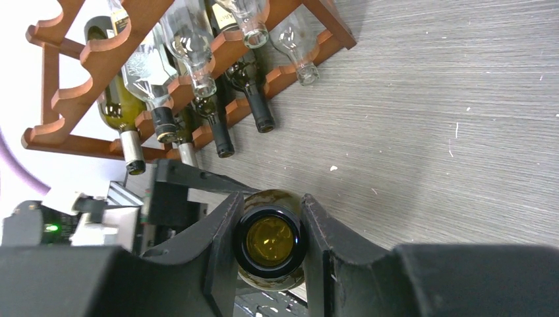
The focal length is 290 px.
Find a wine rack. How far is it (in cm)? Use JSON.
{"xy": [103, 54], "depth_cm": 30.8}
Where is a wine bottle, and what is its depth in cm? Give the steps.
Location: (270, 242)
Endpoints: (270, 189), (270, 290)
Size in pixels = 290 - 189 = 101 px
Physical size ≈ 4.6 cm
Distance from the camera = focal length · physical size / size in pixels = 290 · 4.6 / 101 = 13.2 cm
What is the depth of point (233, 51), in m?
0.36
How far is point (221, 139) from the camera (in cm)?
48.6
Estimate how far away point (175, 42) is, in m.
0.37
